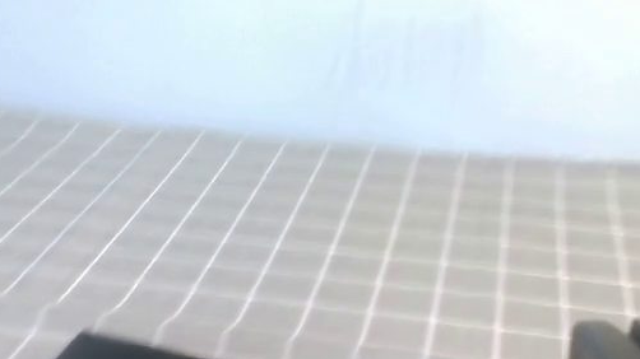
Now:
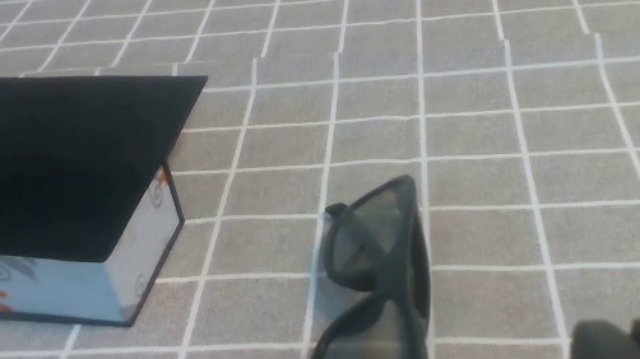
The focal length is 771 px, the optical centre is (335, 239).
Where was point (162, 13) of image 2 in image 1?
[280, 273]
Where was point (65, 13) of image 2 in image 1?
[199, 255]
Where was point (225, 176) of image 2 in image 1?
out of view
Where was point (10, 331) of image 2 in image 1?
out of view
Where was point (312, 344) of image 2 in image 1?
out of view
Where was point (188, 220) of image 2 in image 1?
out of view
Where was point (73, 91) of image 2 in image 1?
out of view
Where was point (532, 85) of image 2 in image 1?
out of view
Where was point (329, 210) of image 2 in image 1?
out of view
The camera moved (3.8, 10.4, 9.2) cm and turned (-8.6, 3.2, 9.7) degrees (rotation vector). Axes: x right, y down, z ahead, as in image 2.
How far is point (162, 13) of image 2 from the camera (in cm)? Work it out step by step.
In image 1: (280, 273)
Lens distortion: small
Corrected for the turn = (280, 273) rotated by (8.6, -3.2, -9.7) degrees = (233, 170)
Shift in y = 170 - 13 = 157 px
Pixels from centre = 170 - 239 = -69 px
Depth = (focal length × move down - pixels from centre × move ahead) / shift = (771 × 10.4 - (-69) × 9.2) / 157 = (8018.4 - (-634.8)) / 157 = 8653.2 / 157 = 55.1 cm
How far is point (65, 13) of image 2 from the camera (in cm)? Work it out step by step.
In image 1: (199, 255)
Lens distortion: small
Corrected for the turn = (199, 255) rotated by (8.6, -3.2, -9.7) degrees = (148, 166)
Shift in y = 166 - 13 = 153 px
Pixels from centre = 166 - 239 = -73 px
Depth = (focal length × move down - pixels from centre × move ahead) / shift = (771 × 10.4 - (-73) × 9.2) / 153 = (8018.4 - (-671.6)) / 153 = 8690 / 153 = 56.8 cm
